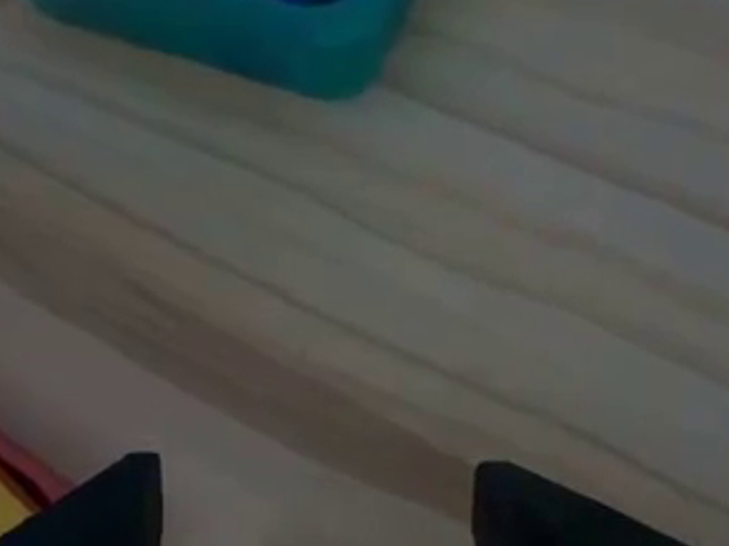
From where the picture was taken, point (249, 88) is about 0.344 m away.
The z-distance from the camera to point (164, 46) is 0.348 m.
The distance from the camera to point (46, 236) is 0.330 m.
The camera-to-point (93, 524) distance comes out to 0.077 m.
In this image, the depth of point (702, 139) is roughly 0.316 m.
